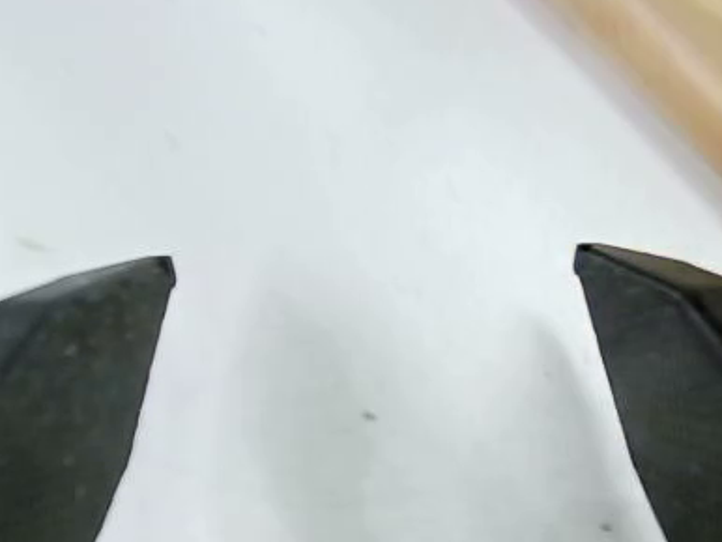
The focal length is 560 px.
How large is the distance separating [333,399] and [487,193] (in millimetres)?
58

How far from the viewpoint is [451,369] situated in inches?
4.59

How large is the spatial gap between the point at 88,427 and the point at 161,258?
0.031m

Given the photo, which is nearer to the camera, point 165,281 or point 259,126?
point 165,281

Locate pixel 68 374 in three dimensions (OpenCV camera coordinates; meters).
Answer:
(-0.035, 0.012, 0.067)

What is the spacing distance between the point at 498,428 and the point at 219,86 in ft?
0.341

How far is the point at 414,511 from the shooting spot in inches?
4.19

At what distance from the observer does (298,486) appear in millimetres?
107

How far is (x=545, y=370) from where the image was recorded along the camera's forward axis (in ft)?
0.384

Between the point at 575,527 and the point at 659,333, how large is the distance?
0.049 meters

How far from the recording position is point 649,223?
5.05 inches

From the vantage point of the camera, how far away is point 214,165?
5.24 inches

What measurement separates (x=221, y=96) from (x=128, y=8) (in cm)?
4.2

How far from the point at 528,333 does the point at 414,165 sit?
0.046 meters

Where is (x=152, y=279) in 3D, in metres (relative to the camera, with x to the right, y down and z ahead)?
(-0.034, 0.001, 0.090)

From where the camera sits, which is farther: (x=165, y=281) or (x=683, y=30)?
(x=683, y=30)

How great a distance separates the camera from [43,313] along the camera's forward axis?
2.58 inches

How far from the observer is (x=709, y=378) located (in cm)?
6.5

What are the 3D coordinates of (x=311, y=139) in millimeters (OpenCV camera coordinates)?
(-12, -32, 136)

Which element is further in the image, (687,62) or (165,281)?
(687,62)

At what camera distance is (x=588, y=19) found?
14.6 cm
